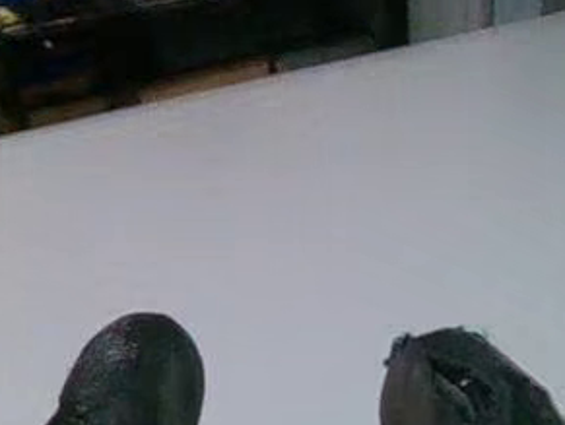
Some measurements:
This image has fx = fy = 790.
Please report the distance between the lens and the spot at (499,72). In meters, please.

0.842m

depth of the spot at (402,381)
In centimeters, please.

9.0cm

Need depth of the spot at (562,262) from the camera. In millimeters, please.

419mm

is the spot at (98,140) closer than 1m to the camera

yes

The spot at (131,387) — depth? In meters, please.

0.077m

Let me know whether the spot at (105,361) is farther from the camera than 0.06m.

yes

